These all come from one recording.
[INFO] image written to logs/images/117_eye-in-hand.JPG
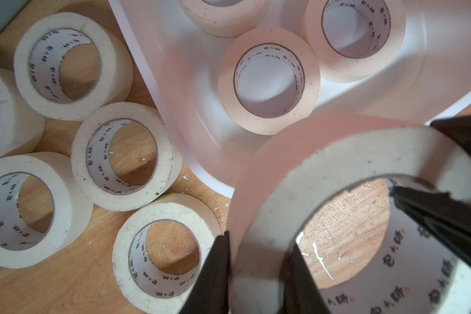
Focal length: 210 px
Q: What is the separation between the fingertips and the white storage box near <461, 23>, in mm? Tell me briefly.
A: approx 287 mm
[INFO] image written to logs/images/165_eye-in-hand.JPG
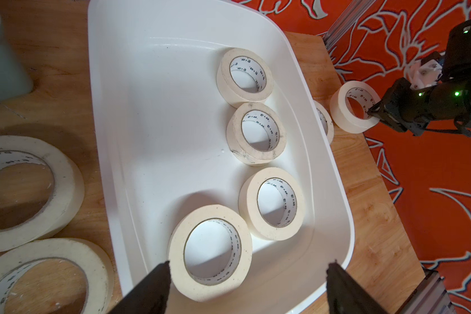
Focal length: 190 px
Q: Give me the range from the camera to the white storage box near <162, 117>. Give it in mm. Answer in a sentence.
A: The white storage box near <162, 117> sits about 322 mm away.
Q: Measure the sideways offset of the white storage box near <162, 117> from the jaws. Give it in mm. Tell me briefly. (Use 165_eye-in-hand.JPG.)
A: For the white storage box near <162, 117>: 140 mm left.
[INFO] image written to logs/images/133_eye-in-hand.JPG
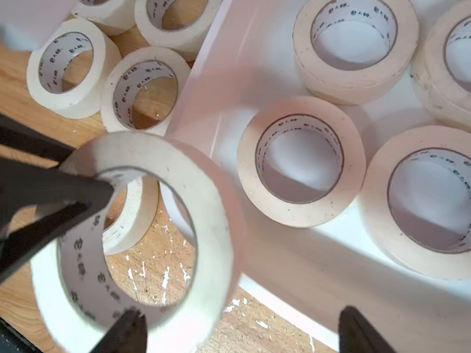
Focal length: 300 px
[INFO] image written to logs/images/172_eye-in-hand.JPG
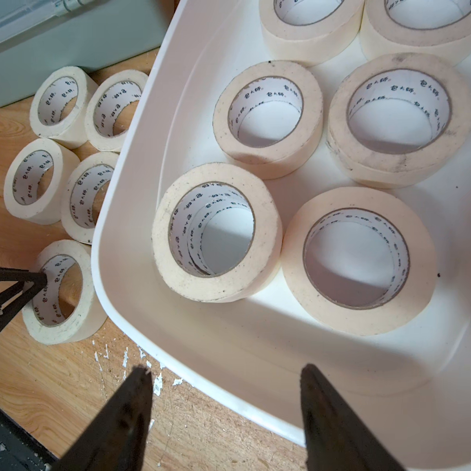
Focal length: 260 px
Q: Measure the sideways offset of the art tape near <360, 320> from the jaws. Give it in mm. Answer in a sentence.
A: My estimate is 85 mm right.
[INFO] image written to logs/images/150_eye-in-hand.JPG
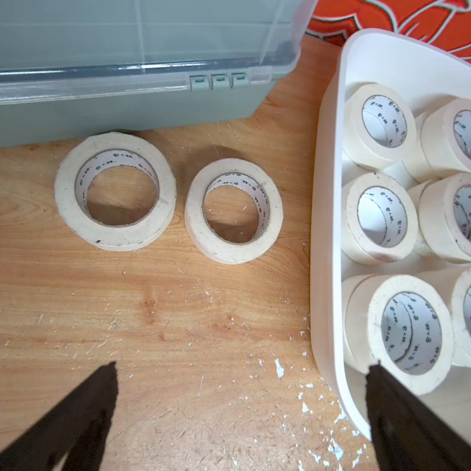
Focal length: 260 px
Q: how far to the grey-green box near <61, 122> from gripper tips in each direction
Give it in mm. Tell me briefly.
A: About 170 mm left, 59 mm up and 209 mm forward.
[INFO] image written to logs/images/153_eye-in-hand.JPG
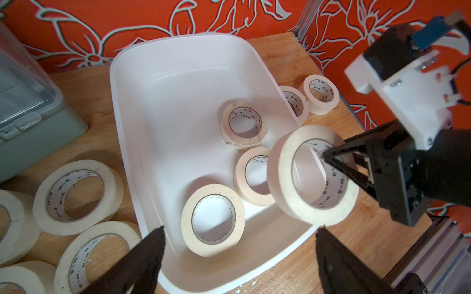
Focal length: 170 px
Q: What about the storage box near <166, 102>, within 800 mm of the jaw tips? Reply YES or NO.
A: YES
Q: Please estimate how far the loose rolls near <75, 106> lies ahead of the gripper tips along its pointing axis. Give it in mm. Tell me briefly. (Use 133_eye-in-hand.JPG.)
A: Approx. 236 mm.
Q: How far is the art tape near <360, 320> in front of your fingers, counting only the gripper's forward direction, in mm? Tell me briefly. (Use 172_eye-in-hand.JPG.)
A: Approx. 64 mm.
